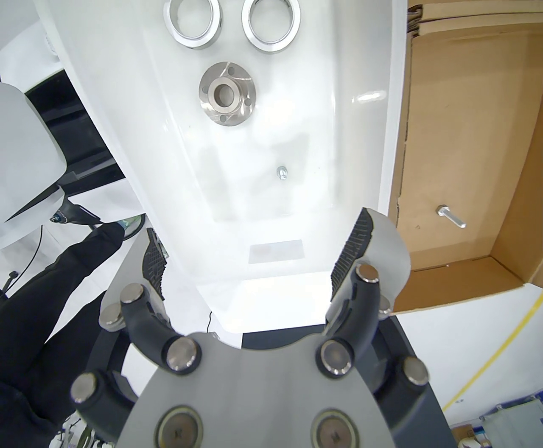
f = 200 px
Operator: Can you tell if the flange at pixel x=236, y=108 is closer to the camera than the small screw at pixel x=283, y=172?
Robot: Yes.
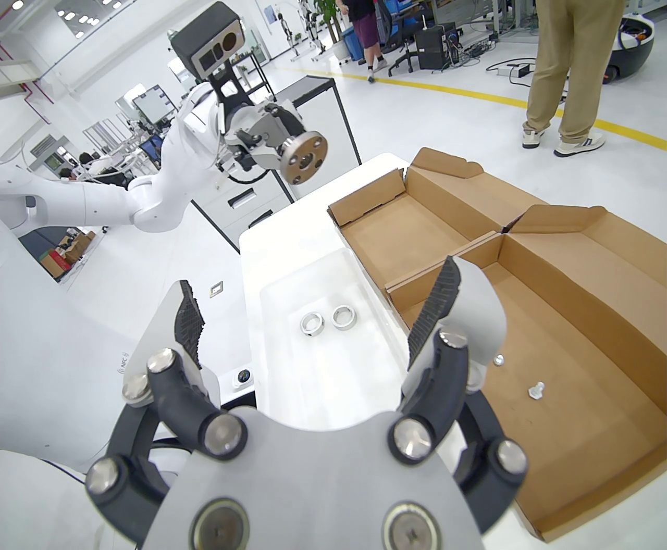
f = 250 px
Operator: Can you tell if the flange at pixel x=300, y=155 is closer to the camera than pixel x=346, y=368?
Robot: Yes.
